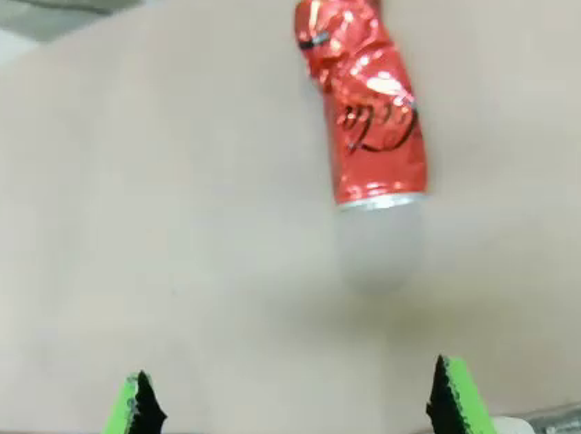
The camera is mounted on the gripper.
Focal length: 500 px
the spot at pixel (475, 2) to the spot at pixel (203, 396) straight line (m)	0.332
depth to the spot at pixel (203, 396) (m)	0.355
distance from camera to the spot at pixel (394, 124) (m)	0.263
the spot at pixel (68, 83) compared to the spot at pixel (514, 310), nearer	spot at pixel (514, 310)
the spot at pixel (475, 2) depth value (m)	0.279
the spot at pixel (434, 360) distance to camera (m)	0.301
